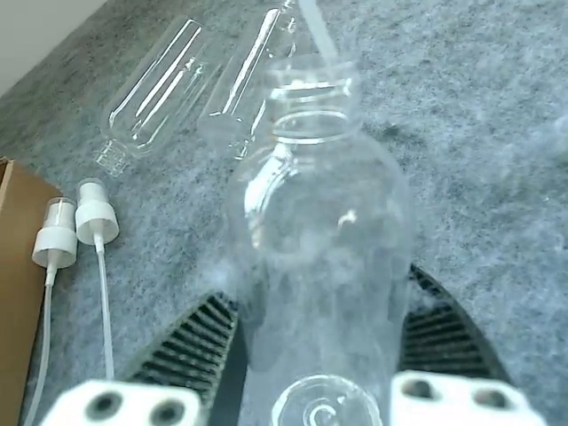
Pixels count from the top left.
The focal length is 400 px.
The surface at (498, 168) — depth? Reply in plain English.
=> Approximately 7.2 inches.
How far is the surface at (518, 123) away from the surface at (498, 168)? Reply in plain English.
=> I get 1.0 inches.
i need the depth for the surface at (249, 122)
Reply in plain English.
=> The depth is 9.9 inches.
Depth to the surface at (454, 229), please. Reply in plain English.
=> Looks like 7.0 inches.
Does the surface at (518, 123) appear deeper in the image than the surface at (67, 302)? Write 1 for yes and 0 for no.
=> 0
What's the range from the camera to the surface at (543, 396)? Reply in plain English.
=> 5.5 inches from the camera.
